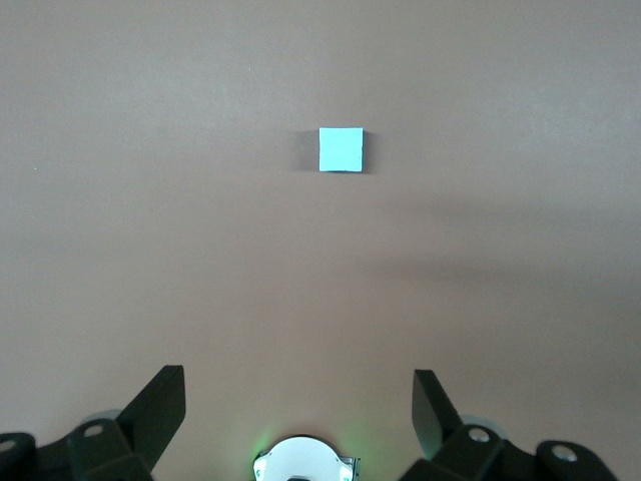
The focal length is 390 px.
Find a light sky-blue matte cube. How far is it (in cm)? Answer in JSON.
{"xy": [342, 142], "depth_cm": 53.3}
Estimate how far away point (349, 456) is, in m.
0.705
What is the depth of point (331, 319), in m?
0.647
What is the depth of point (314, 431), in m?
0.699
